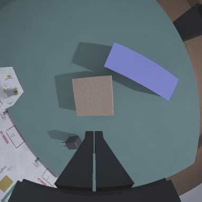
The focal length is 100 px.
[request] Which of the block @ (141, 70) or point (181, 162) is the shorter distance from the camera?
A. the block @ (141, 70)
B. point (181, 162)
[reply] A
[request] How far is the charger @ (72, 142) from where the picture was taken?
A. 11.9 centimeters
B. 6.4 centimeters
C. 21.9 centimeters
[reply] C
[request] How much farther away does point (162, 147) sit than the box @ (93, 95)?
A. 3.9 centimeters
B. 0.6 centimeters
C. 1.2 centimeters
D. 2.2 centimeters
[reply] A
[request] Depth to point (183, 108), please.
A. 40.5 centimeters
B. 19.2 centimeters
[reply] B
[request] How far away from the viewer does point (27, 54) sit?
A. 9.4 centimeters
B. 20.3 centimeters
[reply] B
[request] Estimate the distance between the camera and point (141, 109).
A. 20.7 centimeters
B. 37.7 centimeters
[reply] A
